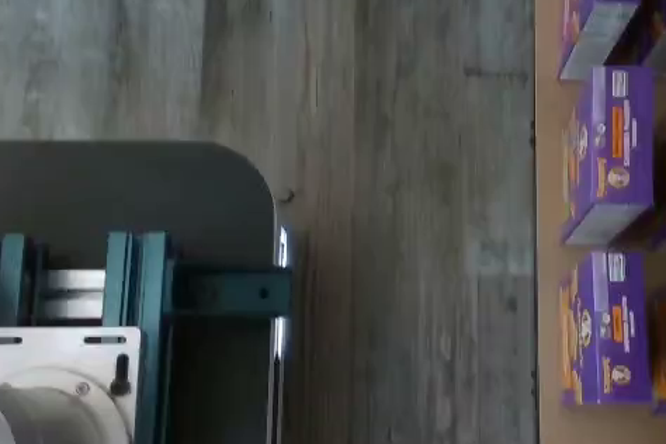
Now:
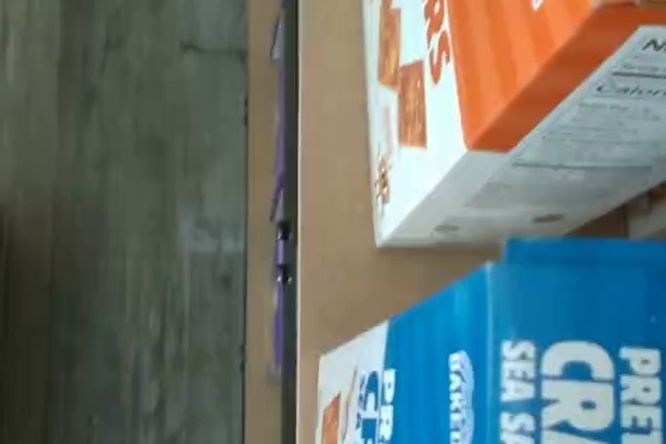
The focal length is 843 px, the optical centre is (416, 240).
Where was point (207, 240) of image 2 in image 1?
[493, 263]
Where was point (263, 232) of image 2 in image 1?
[553, 255]
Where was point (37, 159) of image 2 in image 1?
[337, 186]
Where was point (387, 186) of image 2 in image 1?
out of view
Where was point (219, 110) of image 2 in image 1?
[503, 133]
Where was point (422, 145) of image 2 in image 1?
out of view
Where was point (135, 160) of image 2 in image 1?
[425, 185]
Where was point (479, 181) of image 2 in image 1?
out of view
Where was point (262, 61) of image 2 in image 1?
[548, 82]
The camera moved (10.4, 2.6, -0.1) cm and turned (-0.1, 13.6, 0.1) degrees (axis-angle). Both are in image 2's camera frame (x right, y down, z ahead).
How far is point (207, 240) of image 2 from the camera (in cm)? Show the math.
Same point in image 1: (493, 263)
Lens distortion: small
Without the rotation = (493, 263) rotated by (0.1, -13.6, -0.1) degrees = (292, 262)
Shift in x = 292 − 207 = 85 px
Pixels from centre = 292 − 416 = -124 px
Depth = (focal length × move right − pixels from centre × move ahead) ÷ shift = (843 × 10.4 − (-124) × (-0.1)) ÷ 85 = (8767.2 − 12.4) ÷ 85 = 8754.8 ÷ 85 = 103.0 cm
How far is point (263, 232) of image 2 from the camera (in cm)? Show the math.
Same point in image 1: (553, 255)
Lens distortion: small
Without the rotation = (553, 255) rotated by (0.1, -13.6, -0.1) degrees = (352, 253)
Shift in x = 352 − 263 = 89 px
Pixels from centre = 352 − 416 = -64 px
Depth = (focal length × move right − pixels from centre × move ahead) ÷ shift = (843 × 10.4 − (-64) × (-0.1)) ÷ 89 = (8767.2 − 6.4) ÷ 89 = 8760.8 ÷ 89 = 98.4 cm
